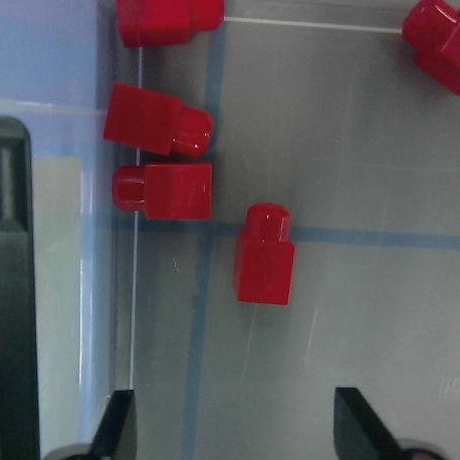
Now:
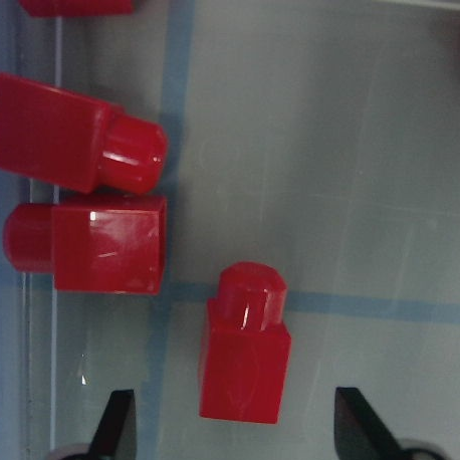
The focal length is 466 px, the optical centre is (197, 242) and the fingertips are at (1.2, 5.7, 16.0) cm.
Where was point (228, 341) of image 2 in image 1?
[255, 250]
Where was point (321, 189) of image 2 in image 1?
[312, 154]
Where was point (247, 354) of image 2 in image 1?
[267, 257]
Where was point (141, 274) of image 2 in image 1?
[200, 207]
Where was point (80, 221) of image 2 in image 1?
[164, 173]
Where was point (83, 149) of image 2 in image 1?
[165, 127]
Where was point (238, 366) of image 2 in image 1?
[262, 265]
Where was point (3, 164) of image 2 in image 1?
[116, 138]
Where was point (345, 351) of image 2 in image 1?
[333, 267]
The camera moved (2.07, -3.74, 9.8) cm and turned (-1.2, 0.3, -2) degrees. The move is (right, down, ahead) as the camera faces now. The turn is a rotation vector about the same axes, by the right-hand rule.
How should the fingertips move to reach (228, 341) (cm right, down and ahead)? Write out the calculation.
Same point in image 1: (255, 250)
Lens distortion: small
With the camera's turn undone = (255, 250) rotated by (1.2, -0.3, 2) degrees = (252, 242)
Shift in y = 242 − 341 = -99 px
Pixels from centre = 242 − 242 = 0 px
Depth = (focal length × move down − pixels from centre × move ahead) / shift = (466 × (-3.74) − 0 × 9.8) / (-99) = (-1742.84 − 0) / (-99) = -1742.84 / (-99) = 17.6 cm
Right of the camera = (x − centre x) × depth / focal length = (228 − 197) × 17.6 / 466 = 1.2 cm
Down from the camera = (y − centre y) × depth / focal length = (341 − 242) × 17.6 / 466 = 3.7 cm
From the fingertips = (right, down, depth) − fingertips = (1.2, 3.7, 17.6) − (1.2, 5.7, 16.0) = (0.0, -2.0, 1.6) cm
Between the fingers? no
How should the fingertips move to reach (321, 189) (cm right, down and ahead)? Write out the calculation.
Same point in image 1: (312, 154)
Lens distortion: small
With the camera's turn undone = (312, 154) rotated by (1.2, -0.3, 2) degrees = (313, 148)
Shift in y = 148 − 189 = -41 px
Pixels from centre = 148 − 242 = -94 px
Depth = (focal length × move down − pixels from centre × move ahead) / shift = (466 × (-3.74) − (-94) × 9.8) / (-41) = (-1742.84 − (-921.2)) / (-41) = -821.64 / (-41) = 20.0 cm
Right of the camera = (x − centre x) × depth / focal length = (321 − 197) × 20.0 / 466 = 5.3 cm
Down from the camera = (y − centre y) × depth / focal length = (189 − 242) × 20.0 / 466 = -2.3 cm
From the fingertips = (right, down, depth) − fingertips = (5.3, -2.3, 20.0) − (1.2, 5.7, 16.0) = (4.1, -8.0, 4.0) cm
Between the fingers? no
